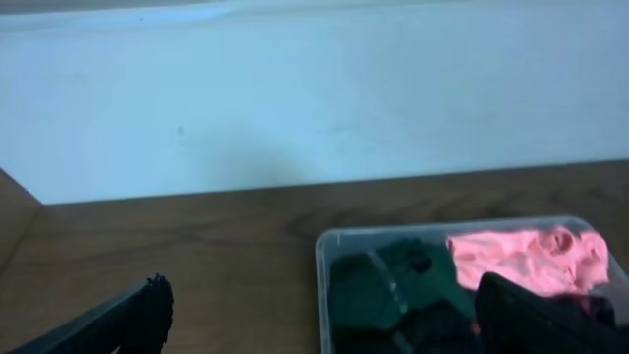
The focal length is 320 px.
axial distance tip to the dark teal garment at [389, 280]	24.3 cm
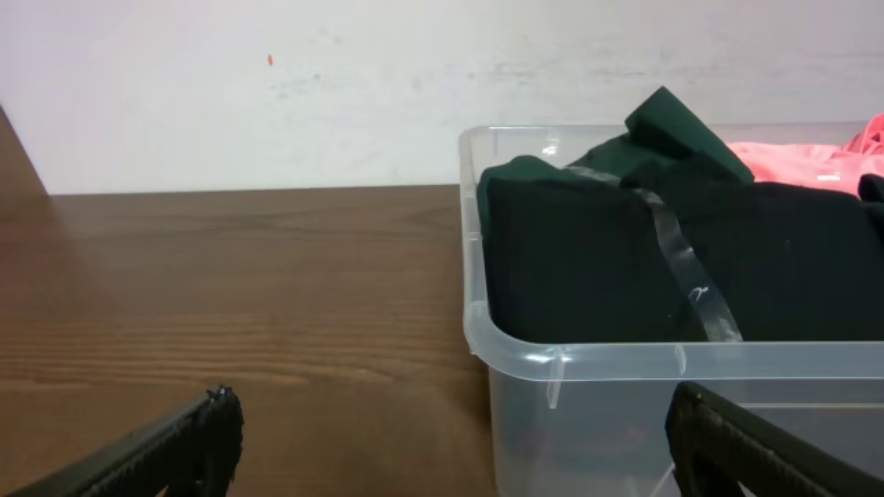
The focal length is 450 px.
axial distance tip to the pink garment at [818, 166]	24.5 cm
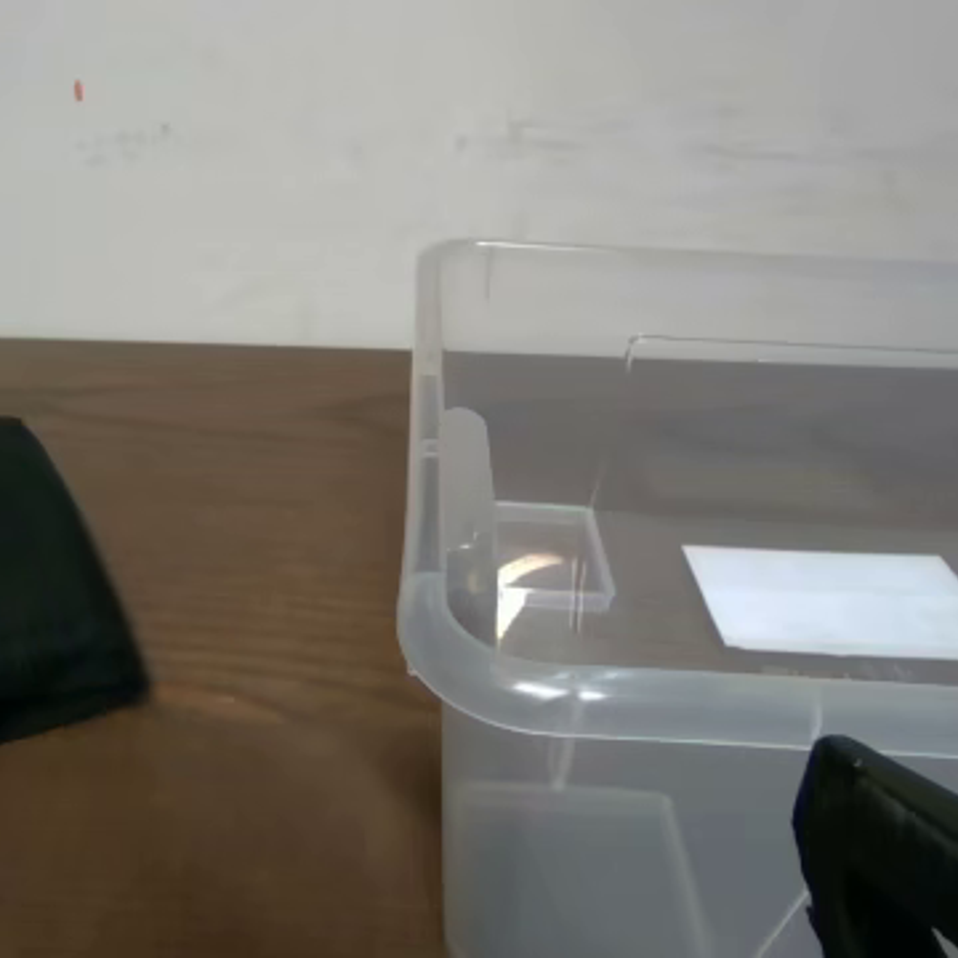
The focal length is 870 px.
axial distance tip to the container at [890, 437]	29.9 cm
